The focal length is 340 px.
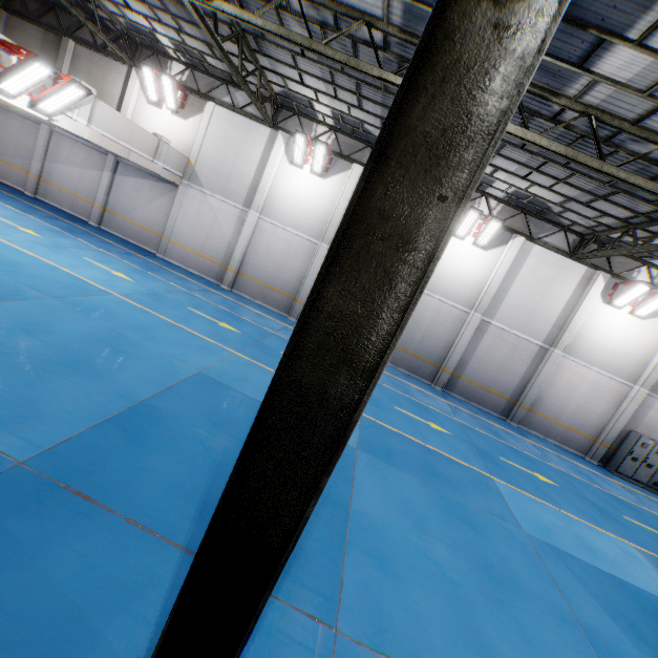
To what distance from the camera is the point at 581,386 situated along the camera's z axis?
15.8 m

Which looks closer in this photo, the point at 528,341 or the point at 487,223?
the point at 487,223

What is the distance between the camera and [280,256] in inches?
666

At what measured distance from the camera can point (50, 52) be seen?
1728cm

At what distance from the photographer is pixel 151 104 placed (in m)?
16.9

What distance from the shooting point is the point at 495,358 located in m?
16.2

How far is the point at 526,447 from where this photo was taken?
534 inches

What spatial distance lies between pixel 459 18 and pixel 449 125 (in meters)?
0.36

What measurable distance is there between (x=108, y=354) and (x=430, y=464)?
7.73 m

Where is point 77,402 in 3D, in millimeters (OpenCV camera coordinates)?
(-3851, 1127, 5141)

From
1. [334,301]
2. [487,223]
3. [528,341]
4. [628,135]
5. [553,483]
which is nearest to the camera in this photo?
[334,301]

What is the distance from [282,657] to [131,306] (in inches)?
360

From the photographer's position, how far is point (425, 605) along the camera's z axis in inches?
172

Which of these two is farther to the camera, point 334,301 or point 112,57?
point 112,57

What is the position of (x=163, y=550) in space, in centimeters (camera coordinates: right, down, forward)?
(-178, 239, 360)

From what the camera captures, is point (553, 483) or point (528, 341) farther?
point (528, 341)

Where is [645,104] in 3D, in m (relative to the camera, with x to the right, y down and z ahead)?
(6.69, -4.73, 7.10)

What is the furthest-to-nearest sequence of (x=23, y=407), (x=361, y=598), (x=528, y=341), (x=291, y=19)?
1. (x=528, y=341)
2. (x=291, y=19)
3. (x=23, y=407)
4. (x=361, y=598)

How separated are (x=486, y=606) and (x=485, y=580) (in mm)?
524

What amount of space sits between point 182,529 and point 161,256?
54.9 ft

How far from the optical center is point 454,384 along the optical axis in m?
16.6

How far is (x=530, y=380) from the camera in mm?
16066

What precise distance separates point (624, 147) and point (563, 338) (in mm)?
9095
